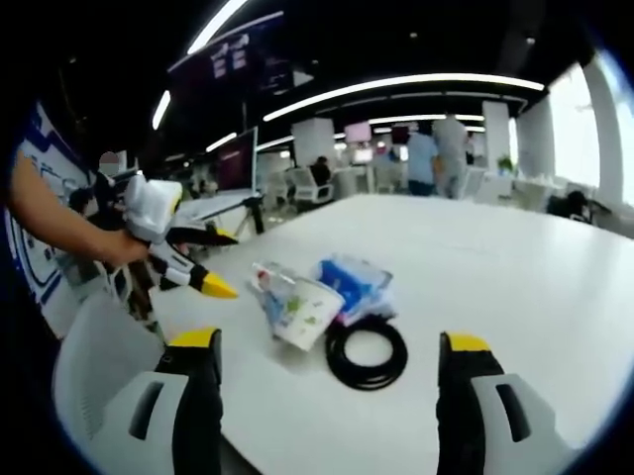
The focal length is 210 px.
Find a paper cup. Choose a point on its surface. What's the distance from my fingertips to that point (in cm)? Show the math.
Where the fingertips would meet: pixel (343, 326), depth ≈ 12.8 cm
Paper cup: pixel (313, 306), depth ≈ 24.6 cm
Forward = object depth - fingertip depth = 24.6 - 12.8 = 11.8 cm
Right of the fingertips ≈ -2.6 cm
Down from the fingertips ≈ 2.3 cm
Distance = √(forward² + right² + down²) = √(11.8² + (-2.6)² + 2.3²) = 12.3 cm
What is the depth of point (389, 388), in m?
0.18
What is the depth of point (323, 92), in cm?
377.8
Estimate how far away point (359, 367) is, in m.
0.21
